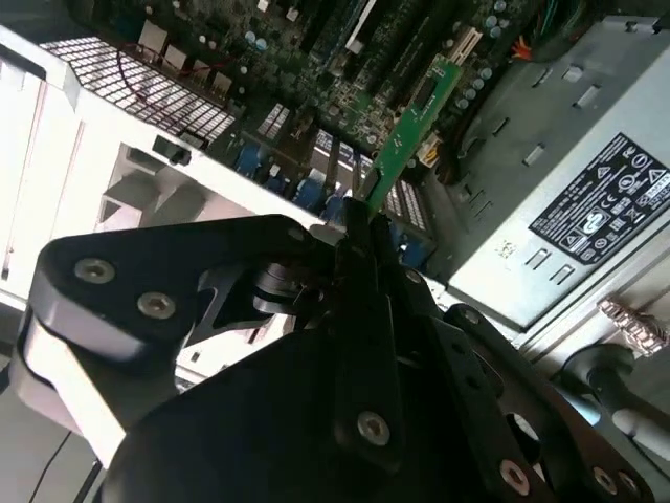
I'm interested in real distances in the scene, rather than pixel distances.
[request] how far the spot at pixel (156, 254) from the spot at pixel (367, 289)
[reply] 4.9 cm
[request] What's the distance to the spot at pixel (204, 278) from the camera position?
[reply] 8.9 cm
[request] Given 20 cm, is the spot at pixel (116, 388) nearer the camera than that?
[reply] yes
